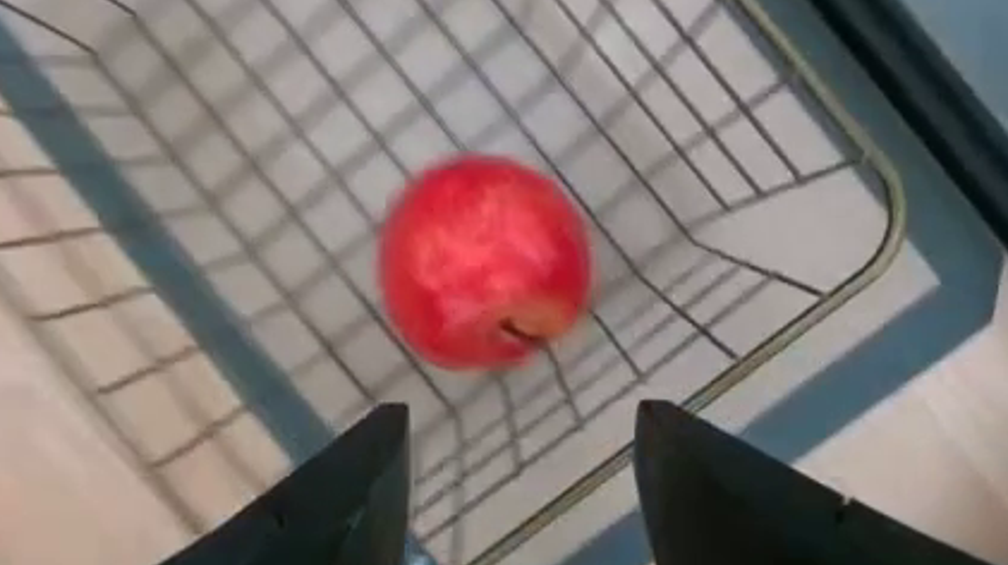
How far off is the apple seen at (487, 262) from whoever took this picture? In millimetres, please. 270
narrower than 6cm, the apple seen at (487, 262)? No.
